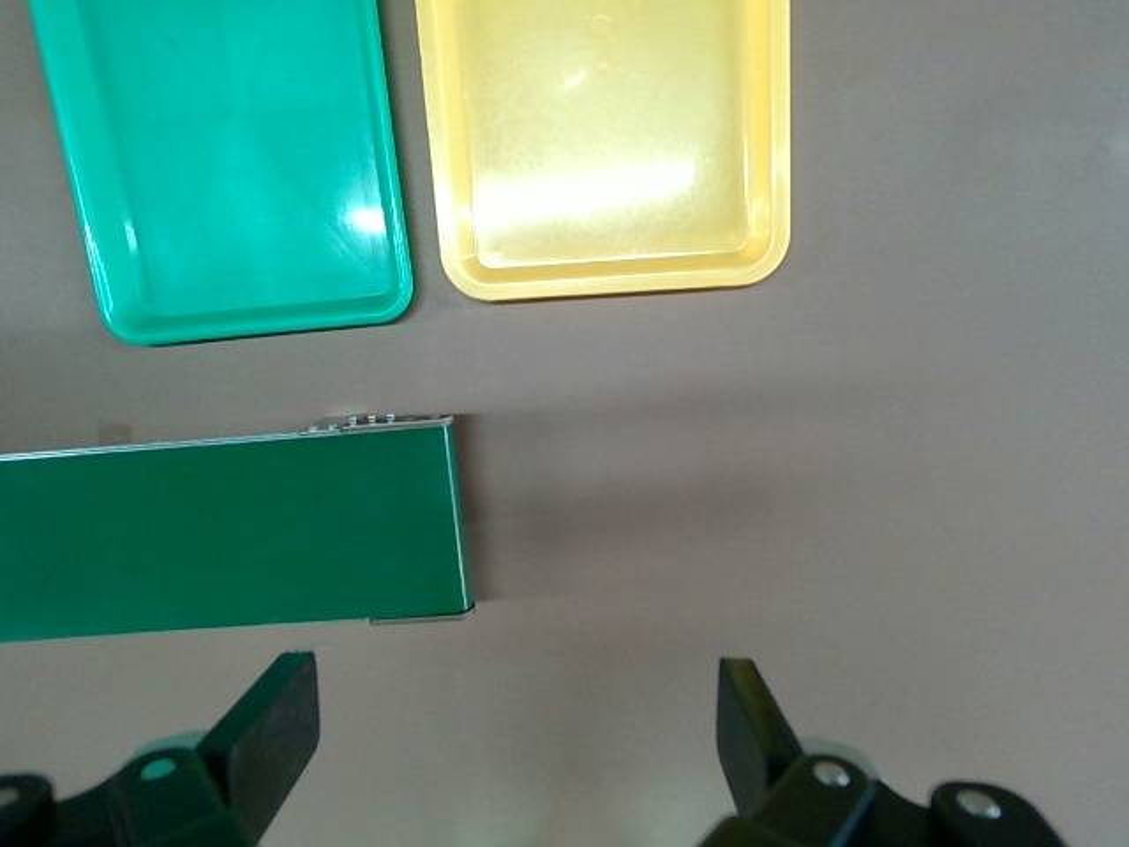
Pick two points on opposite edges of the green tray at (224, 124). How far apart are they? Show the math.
Actual span: about 25.1 cm
Edge pixels: (71, 179), (392, 137)
Span in the image = sqrt((392 - 71)^2 + (179 - 137)^2) = 324 px
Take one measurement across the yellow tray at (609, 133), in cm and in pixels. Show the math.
Actual span: about 26.8 cm
Edge pixels: (431, 149), (789, 149)
Span in the image = 789 - 431 = 358 px
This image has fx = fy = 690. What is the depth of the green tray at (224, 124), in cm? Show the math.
Distance = focal length * actual span / span in the image = 690 * 25.1 / 324 = 53.5 cm
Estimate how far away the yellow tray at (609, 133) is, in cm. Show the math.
Distance = focal length * actual span / span in the image = 690 * 26.8 / 358 = 51.7 cm
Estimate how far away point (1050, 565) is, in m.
0.587
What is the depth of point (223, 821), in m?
0.089
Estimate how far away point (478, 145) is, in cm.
53.0
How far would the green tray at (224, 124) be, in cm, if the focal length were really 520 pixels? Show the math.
Distance = focal length * actual span / span in the image = 520 * 25.1 / 324 = 40.3 cm
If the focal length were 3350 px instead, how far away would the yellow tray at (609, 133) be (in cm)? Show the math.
Distance = focal length * actual span / span in the image = 3350 * 26.8 / 358 = 250.8 cm
